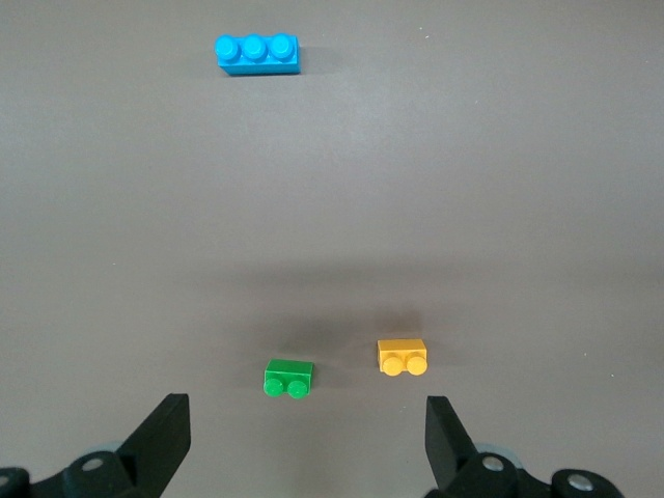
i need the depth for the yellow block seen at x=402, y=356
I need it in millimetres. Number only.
530

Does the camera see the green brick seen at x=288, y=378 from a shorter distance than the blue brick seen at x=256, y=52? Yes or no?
No.

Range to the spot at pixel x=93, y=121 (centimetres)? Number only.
52.0

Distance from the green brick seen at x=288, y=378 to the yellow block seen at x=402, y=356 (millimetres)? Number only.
153

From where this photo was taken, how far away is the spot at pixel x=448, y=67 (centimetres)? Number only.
50.2

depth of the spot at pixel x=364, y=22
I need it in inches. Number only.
19.4

